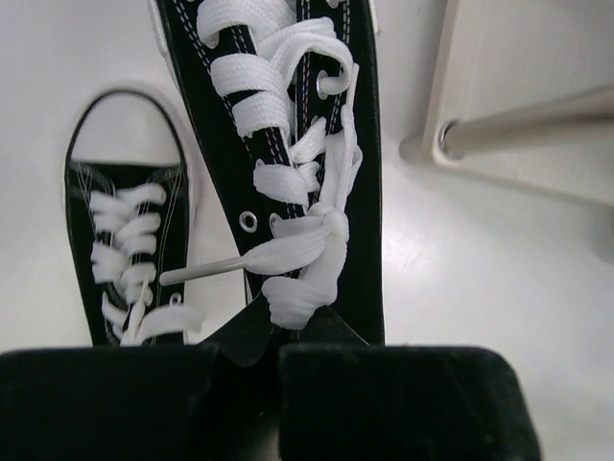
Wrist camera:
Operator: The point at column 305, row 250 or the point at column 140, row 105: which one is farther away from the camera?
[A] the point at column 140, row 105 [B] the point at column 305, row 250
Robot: A
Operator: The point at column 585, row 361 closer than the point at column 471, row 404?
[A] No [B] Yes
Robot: A
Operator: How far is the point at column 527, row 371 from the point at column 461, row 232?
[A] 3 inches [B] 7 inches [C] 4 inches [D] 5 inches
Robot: B
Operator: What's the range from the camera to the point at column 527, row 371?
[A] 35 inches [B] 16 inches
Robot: B
